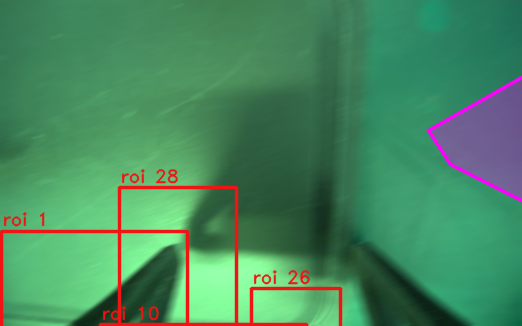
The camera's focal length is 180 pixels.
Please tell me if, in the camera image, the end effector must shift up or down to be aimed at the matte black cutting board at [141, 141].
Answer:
up
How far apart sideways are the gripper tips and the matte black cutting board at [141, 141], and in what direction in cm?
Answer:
left 6.3
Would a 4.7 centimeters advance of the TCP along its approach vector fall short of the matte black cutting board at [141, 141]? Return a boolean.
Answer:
False
